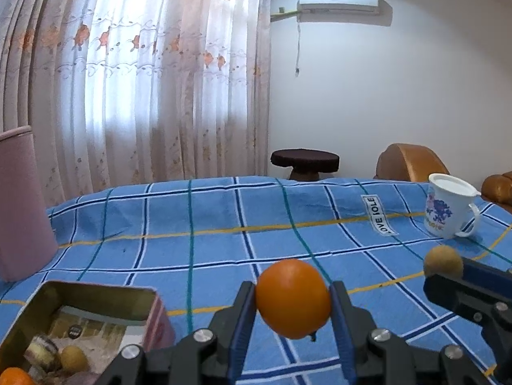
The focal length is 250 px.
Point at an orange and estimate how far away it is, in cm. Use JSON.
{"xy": [293, 303], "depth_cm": 10.4}
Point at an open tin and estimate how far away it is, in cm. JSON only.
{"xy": [96, 296], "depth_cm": 17.3}
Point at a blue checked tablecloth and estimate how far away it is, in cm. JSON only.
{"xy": [218, 232], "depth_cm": 36.0}
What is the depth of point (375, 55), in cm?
194.8
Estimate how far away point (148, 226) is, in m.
0.341
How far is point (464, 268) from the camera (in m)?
0.126
